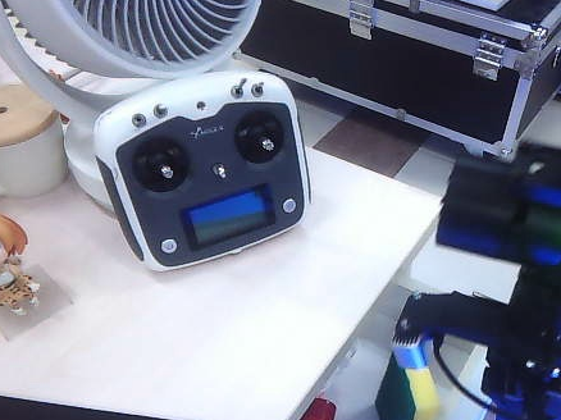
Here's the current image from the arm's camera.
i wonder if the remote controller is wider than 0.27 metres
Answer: nope
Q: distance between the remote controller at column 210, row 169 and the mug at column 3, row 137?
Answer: roughly 0.220 metres
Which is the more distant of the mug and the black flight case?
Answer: the black flight case
